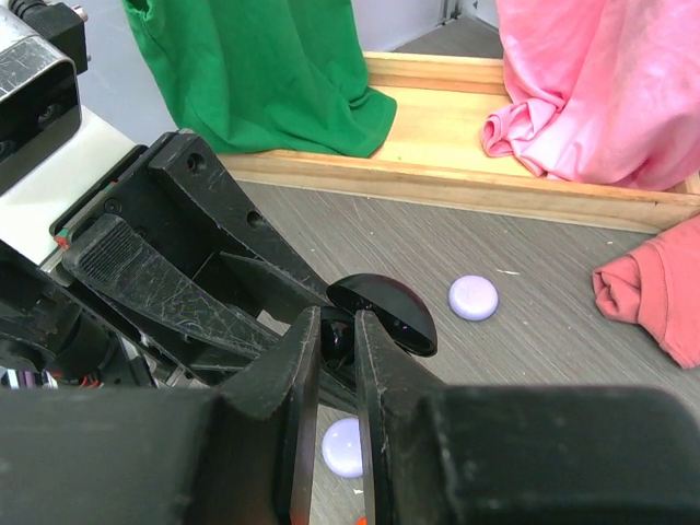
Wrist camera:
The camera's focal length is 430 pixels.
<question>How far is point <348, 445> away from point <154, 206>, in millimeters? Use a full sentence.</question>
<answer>From point <348, 445> to point <154, 206> it is 278 millimeters.</answer>
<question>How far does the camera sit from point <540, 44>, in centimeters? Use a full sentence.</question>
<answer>The distance between the lens and point <540, 44> is 51.7 centimeters.</answer>
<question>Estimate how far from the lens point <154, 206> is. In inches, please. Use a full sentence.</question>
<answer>The estimated depth of point <154, 206> from the camera is 6.5 inches.</answer>
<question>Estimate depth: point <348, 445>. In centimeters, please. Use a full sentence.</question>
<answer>The range from the camera to point <348, 445> is 36.5 centimeters.</answer>
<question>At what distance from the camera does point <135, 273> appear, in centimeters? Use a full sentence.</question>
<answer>From where the picture was taken, point <135, 273> is about 14.5 centimeters away.</answer>
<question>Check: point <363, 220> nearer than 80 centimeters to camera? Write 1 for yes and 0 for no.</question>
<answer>1</answer>
